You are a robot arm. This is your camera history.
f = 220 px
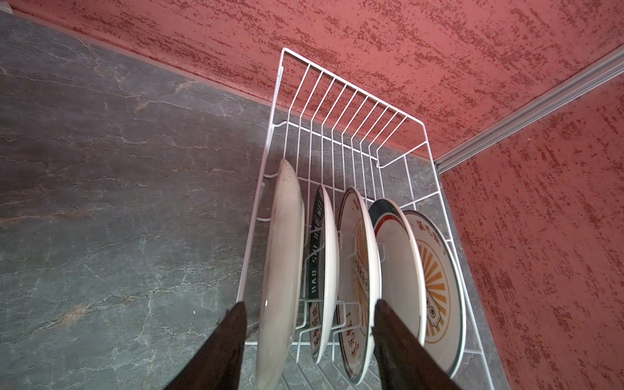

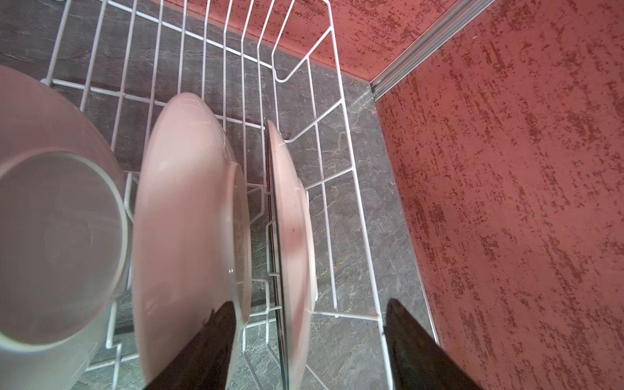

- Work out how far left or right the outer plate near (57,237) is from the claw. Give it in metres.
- It's 0.143 metres to the left.
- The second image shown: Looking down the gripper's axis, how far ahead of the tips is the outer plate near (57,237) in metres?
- 0.036 metres.
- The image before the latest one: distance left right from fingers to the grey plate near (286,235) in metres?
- Should be 0.016 metres to the left.
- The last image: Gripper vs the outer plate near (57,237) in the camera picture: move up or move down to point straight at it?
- Shift up, then it points at the outer plate near (57,237).
